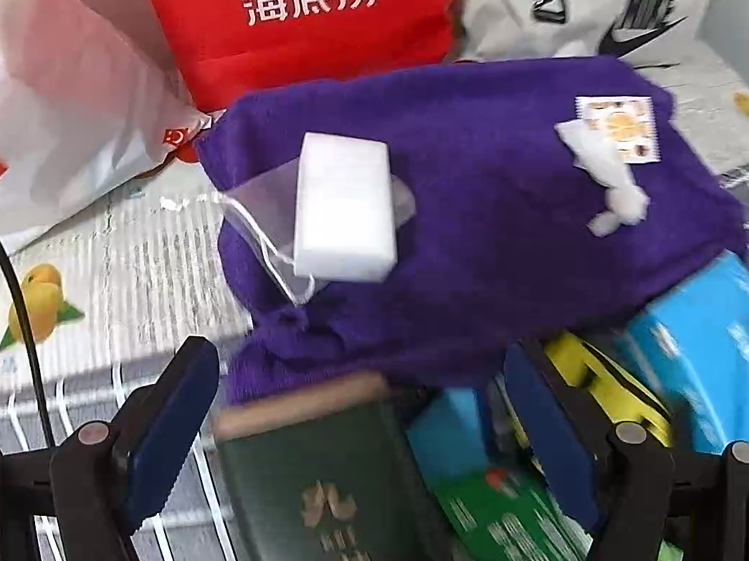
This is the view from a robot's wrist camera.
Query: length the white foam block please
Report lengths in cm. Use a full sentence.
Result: Measured along its longest side, the white foam block is about 8.4cm.
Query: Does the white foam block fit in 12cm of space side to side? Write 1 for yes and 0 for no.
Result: 1
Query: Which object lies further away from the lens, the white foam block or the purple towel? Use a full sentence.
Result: When the white foam block and the purple towel are compared by camera distance, the farther is the purple towel.
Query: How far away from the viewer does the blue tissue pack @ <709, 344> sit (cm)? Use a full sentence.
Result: The distance between the lens and the blue tissue pack @ <709, 344> is 17.2cm.
